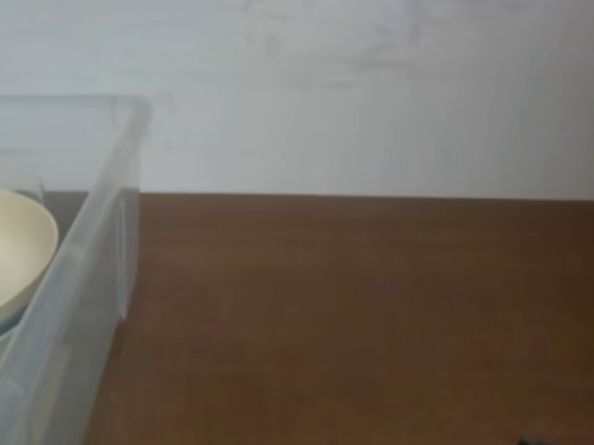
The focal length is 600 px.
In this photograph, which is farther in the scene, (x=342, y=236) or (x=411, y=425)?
(x=342, y=236)

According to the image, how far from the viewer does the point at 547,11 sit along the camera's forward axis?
0.58 metres

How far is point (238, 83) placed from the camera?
581mm

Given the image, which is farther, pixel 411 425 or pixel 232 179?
pixel 232 179

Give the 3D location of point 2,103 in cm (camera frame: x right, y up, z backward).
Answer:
(-21.6, 8.9, -41.6)

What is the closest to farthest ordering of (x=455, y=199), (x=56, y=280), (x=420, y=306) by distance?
(x=56, y=280) → (x=420, y=306) → (x=455, y=199)

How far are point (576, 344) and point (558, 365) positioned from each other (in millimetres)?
32

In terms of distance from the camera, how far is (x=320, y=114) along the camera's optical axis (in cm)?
60.1

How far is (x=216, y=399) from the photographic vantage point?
1.136ft

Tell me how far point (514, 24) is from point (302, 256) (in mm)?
285

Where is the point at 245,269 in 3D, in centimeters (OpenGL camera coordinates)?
(-4.3, -3.8, -48.6)

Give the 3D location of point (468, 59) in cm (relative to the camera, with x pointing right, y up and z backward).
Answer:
(15.3, 14.8, -59.2)

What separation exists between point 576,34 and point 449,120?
125 mm

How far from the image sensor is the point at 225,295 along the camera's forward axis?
45.0 centimetres

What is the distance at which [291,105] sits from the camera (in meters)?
0.59

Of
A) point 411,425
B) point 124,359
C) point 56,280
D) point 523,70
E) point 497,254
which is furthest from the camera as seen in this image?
point 523,70

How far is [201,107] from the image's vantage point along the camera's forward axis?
587mm

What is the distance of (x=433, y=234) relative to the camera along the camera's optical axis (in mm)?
569

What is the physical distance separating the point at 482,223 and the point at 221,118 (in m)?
0.27

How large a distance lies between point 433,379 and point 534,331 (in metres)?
0.10

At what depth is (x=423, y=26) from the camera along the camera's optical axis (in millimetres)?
575

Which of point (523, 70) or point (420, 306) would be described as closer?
point (420, 306)

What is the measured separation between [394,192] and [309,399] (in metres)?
0.33
